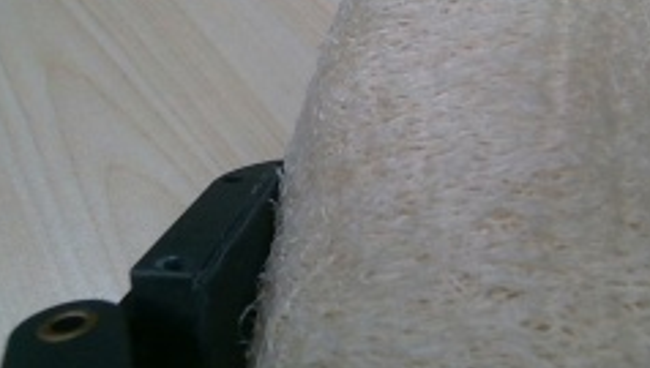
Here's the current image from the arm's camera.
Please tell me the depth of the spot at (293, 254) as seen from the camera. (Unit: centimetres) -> Roughly 7.3 centimetres from the viewpoint.
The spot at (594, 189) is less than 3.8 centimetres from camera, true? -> nope
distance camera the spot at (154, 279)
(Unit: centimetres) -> Depth: 6.9 centimetres.
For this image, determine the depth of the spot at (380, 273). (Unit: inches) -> 2.5 inches or so.
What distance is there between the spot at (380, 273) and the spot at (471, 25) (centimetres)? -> That's roughly 3.6 centimetres.
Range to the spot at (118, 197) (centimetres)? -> About 14.8 centimetres from the camera.
